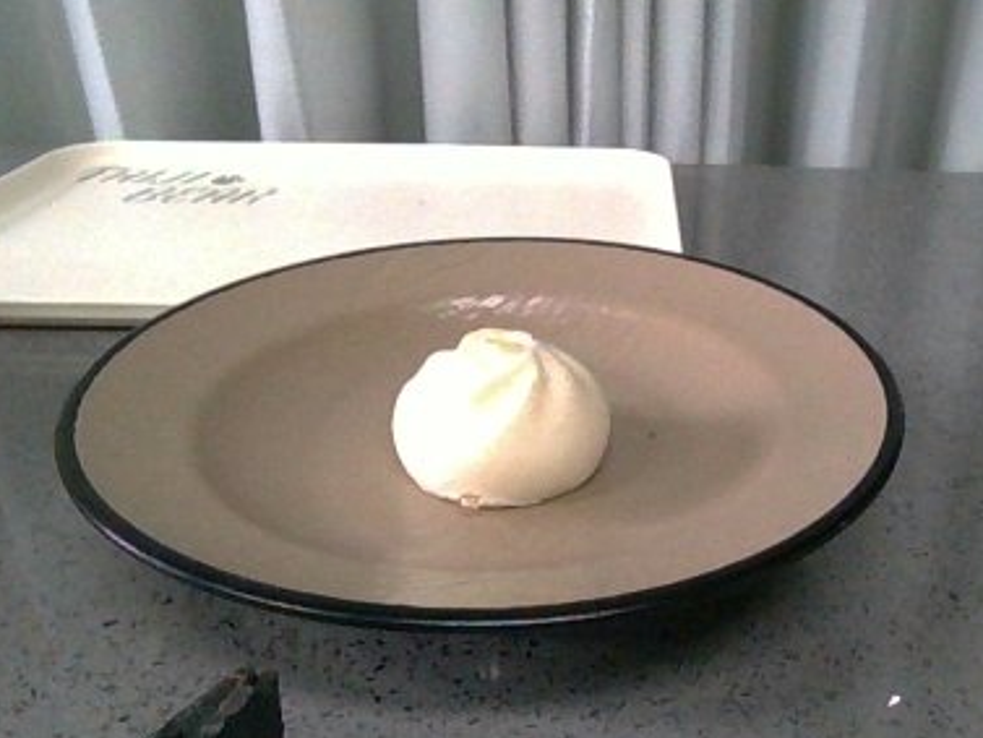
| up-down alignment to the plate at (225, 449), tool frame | Down by 6.9 cm. |
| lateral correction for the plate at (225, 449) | Left by 11.1 cm. |
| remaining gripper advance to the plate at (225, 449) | 17.5 cm. |
